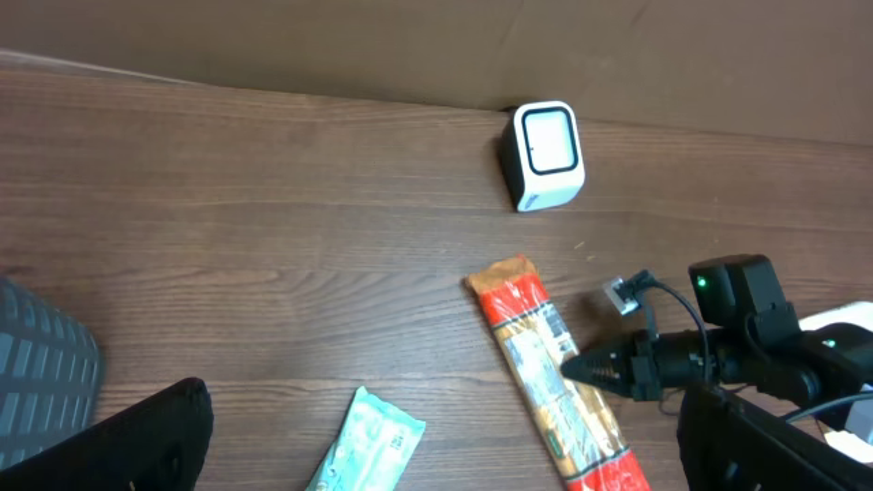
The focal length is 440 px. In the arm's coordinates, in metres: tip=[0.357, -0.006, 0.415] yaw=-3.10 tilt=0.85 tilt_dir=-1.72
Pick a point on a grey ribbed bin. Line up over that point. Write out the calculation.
Grey ribbed bin: at (49, 353)
Going straight down, the gripper lands at: (351, 417)
Offset right in the picture ~ -0.241 m
Offset up in the picture ~ 0.041 m
Picture right, in the arm's axes = (cos(yaw), sin(yaw)) = (cos(-3.10), sin(-3.10)) = (-0.999, -0.042)
Picture up, in the arm's axes = (-sin(yaw), cos(yaw)) = (0.042, -0.999)
Move = offset right * picture right + offset up * picture up = -0.241 * (-0.999, -0.042) + 0.041 * (0.042, -0.999) = (0.242, -0.031) m
Goal = tip + move = (0.357, -0.006) + (0.242, -0.031) = (0.599, -0.037) m
Distance to move = sqrt(0.242**2 + (-0.031)**2) = 0.244 m
Lined up to begin with (within 0.02 m)? 0.244 >= 0.02, so no
